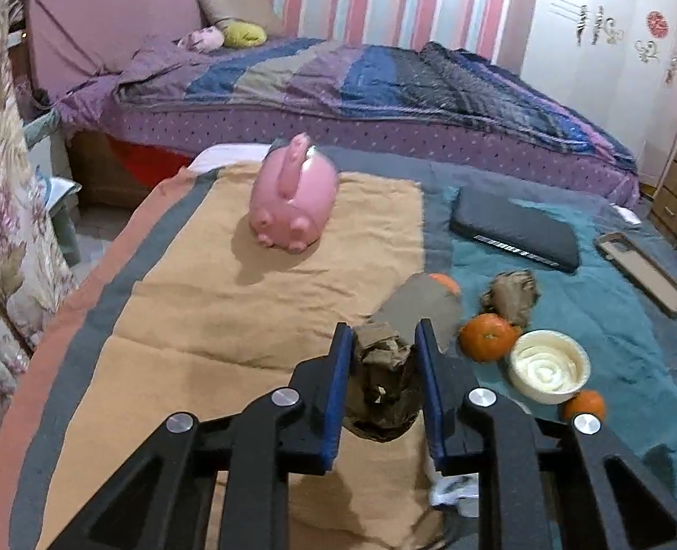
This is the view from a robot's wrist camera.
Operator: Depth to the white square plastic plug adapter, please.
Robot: I can't tell, because I don't see any white square plastic plug adapter.
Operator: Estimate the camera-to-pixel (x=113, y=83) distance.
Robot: 35 inches.
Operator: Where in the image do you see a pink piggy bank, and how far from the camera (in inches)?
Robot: (x=295, y=205), 11 inches
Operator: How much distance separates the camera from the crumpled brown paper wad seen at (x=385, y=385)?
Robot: 4 inches.
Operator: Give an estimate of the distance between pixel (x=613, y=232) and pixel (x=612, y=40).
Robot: 90 inches.
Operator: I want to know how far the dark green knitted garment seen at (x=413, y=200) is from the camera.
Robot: I can't spot any dark green knitted garment.
